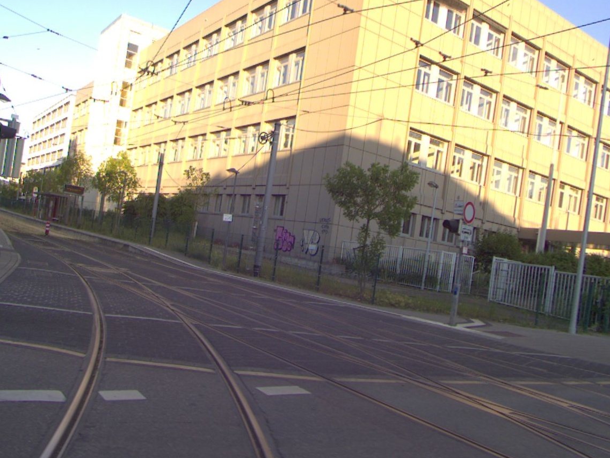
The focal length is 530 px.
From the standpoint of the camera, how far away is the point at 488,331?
1571cm

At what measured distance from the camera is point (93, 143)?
2613 inches

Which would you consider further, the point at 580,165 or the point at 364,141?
the point at 580,165

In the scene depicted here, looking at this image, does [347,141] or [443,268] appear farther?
[347,141]

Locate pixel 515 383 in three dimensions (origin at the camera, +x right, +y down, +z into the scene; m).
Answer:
(3.24, 2.30, 8.56)

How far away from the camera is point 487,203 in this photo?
4101 cm

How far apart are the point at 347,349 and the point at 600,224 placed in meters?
50.5

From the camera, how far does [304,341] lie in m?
9.21

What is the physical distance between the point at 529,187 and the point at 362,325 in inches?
1444

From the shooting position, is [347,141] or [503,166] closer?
[347,141]

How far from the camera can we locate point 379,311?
17.3 m

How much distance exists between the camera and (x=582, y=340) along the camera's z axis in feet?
55.3

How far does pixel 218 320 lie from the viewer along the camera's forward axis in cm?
1005

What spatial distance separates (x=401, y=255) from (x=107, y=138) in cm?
4588

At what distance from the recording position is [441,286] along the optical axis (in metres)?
26.9

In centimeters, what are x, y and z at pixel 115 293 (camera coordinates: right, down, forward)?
(-425, 138, 1151)

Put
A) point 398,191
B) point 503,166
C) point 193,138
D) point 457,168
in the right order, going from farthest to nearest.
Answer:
point 193,138
point 503,166
point 457,168
point 398,191

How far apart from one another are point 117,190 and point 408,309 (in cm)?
3071

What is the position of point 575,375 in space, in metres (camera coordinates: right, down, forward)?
(4.98, 2.62, 10.37)

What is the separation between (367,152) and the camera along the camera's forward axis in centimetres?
3335

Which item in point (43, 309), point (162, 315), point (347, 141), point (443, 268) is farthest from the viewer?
point (347, 141)

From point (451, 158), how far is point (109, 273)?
1115 inches

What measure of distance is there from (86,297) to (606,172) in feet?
176
